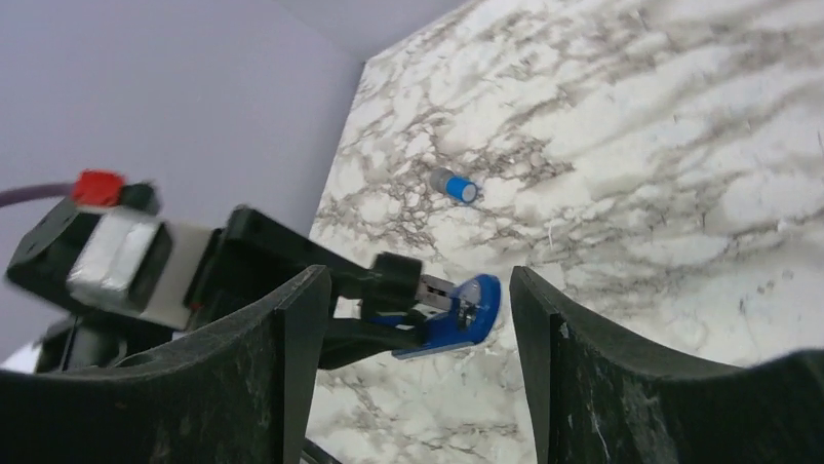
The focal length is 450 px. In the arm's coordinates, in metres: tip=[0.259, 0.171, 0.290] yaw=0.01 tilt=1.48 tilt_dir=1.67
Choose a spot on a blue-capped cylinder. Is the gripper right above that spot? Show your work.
Blue-capped cylinder: pixel (448, 184)
Spot straight below the gripper: (700, 394)
Gap right in the image ≈ -0.202 m
Gap up in the image ≈ 0.274 m
Image right, in the arm's axes = (cos(yaw), sin(yaw)) = (cos(0.01), sin(0.01)) = (1.000, 0.010)
Image up, in the arm's axes = (-sin(yaw), cos(yaw)) = (-0.010, 1.000)
Move = gap right × image right + gap up × image up = -0.202 × (1.000, 0.010) + 0.274 × (-0.010, 1.000) = (-0.205, 0.272) m
New position = tip + move = (0.259, 0.171) + (-0.205, 0.272) = (0.054, 0.443) m
Distance to move = √((-0.205)² + 0.272²) = 0.341 m
Lined up (within 0.02 m)? 0.341 ≥ 0.02, so no
